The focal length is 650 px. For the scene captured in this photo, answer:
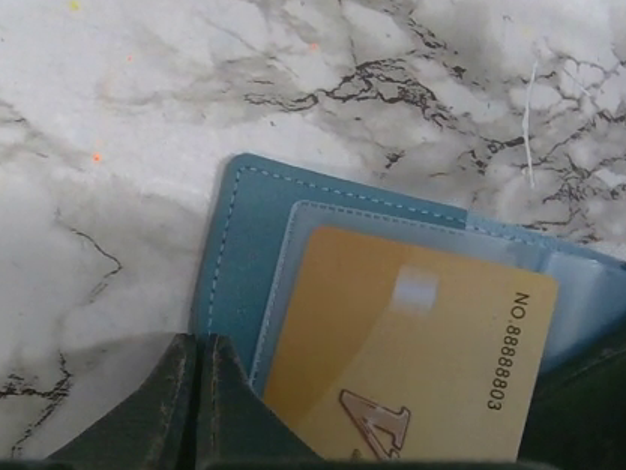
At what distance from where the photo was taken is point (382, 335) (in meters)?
0.136

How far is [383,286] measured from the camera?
0.138 m

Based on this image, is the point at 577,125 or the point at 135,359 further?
the point at 577,125

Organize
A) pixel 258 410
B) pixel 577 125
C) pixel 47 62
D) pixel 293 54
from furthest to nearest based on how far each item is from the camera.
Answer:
pixel 577 125 > pixel 293 54 > pixel 47 62 > pixel 258 410

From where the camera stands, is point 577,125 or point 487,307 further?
point 577,125

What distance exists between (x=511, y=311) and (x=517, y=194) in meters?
0.093

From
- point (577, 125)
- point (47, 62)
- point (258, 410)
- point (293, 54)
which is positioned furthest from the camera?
point (577, 125)

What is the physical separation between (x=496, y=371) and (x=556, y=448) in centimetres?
2.5

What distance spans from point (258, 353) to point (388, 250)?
0.037 m

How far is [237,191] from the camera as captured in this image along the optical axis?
0.155 m

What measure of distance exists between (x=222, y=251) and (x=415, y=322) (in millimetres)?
48

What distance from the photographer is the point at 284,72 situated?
0.164 m

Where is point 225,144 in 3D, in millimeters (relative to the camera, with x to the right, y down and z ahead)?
(-21, -21, 155)

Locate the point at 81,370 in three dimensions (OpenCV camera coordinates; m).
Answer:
(-0.051, 0.030, 0.136)

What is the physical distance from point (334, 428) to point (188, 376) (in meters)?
0.038

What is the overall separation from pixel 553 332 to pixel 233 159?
0.270 ft

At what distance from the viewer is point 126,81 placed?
0.462ft

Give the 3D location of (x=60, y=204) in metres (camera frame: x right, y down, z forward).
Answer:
(-0.054, -0.006, 0.133)

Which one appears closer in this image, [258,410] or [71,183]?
[258,410]

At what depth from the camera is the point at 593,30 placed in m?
0.236

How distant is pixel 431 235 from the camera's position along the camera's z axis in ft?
0.455

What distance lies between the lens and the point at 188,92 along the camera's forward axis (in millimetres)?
149

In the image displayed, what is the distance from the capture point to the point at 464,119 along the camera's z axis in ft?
0.661
